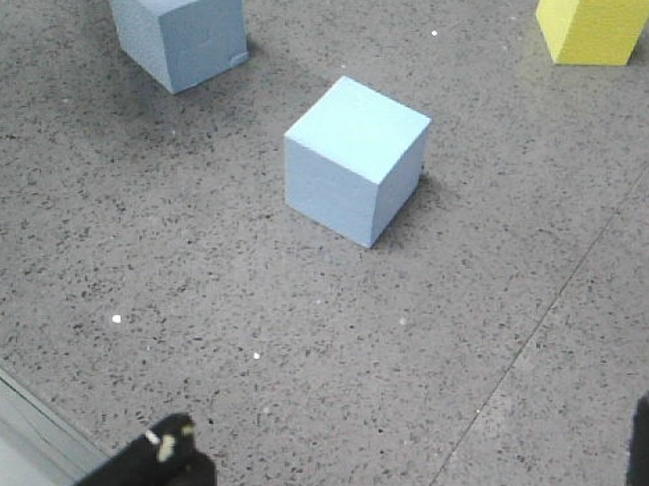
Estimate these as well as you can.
To push the yellow cube at column 591, row 15 aside, should the gripper travel along the left or right part of the frame?
Right

Where should a text box go to avoid covering the yellow cube at column 591, row 15, left or right?
Left

